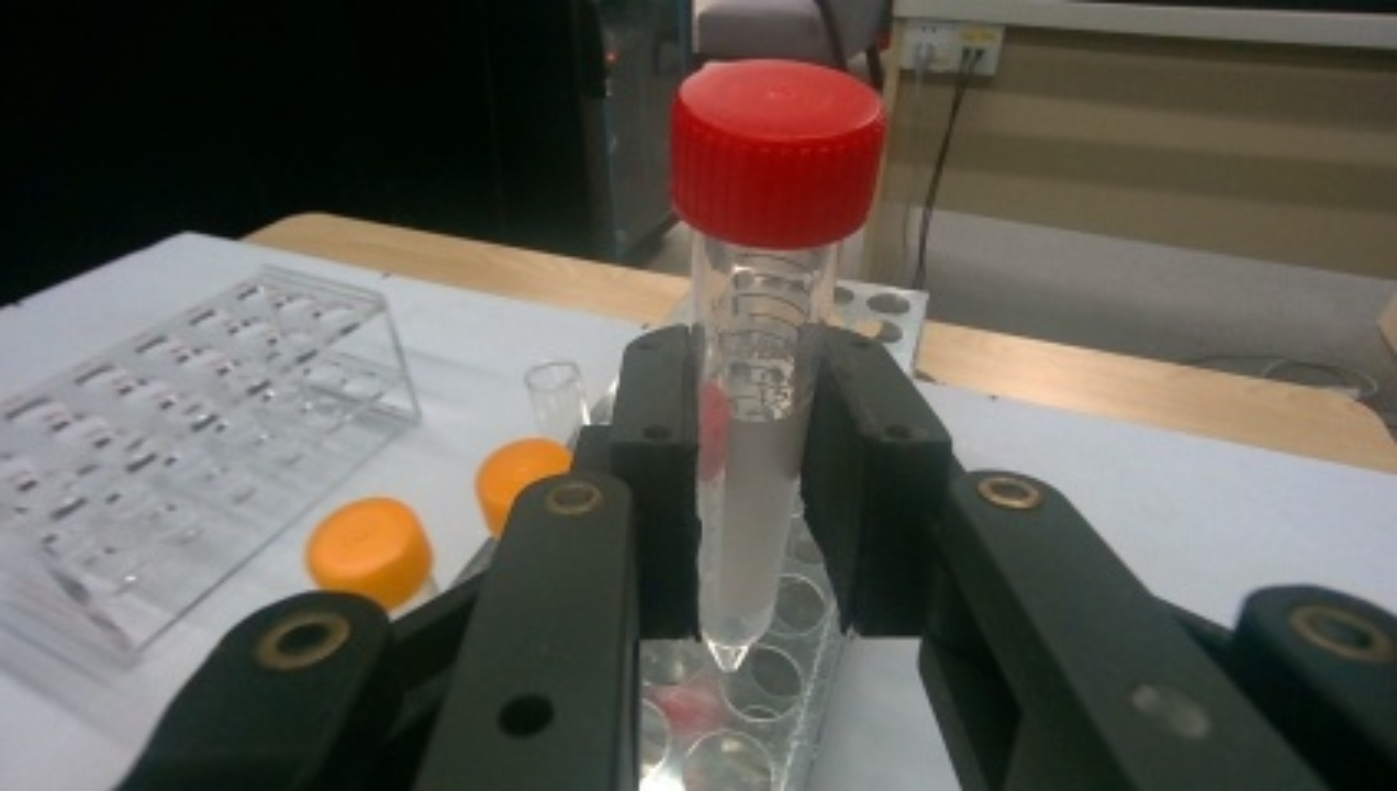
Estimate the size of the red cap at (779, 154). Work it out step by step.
True span: about 1.8 cm
Edges: (673, 154), (878, 154)
Span in pixels = 878 - 673 = 205 px
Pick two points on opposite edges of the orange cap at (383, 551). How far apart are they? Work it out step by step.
True span: about 2.2 cm
Edges: (316, 530), (429, 566)
Span in pixels = sqrt((429 - 316)^2 + (566 - 530)^2) = 119 px
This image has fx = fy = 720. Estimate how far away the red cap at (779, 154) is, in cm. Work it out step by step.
Depth = focal length * true span / span in pixels = 720 * 1.8 / 205 = 6.3 cm
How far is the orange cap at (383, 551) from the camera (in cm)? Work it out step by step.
Depth = focal length * true span / span in pixels = 720 * 2.2 / 119 = 13.3 cm
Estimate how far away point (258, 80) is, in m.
1.083
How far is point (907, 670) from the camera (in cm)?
24.9
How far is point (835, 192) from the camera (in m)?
0.062
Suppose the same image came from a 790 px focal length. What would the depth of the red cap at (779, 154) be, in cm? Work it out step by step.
Depth = focal length * true span / span in pixels = 790 * 1.8 / 205 = 6.9 cm
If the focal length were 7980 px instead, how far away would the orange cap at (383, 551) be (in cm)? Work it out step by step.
Depth = focal length * true span / span in pixels = 7980 * 2.2 / 119 = 147.5 cm
